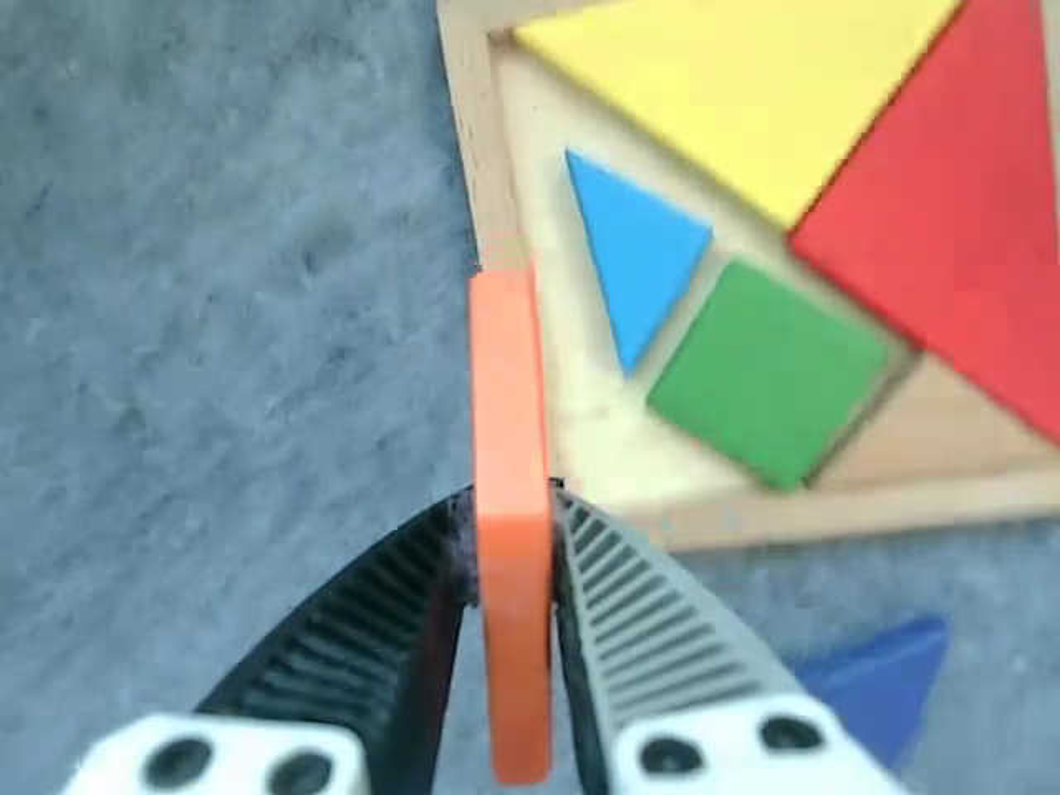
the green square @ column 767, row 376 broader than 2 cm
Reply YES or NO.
YES.
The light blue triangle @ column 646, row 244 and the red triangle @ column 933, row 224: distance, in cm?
5.4 cm.
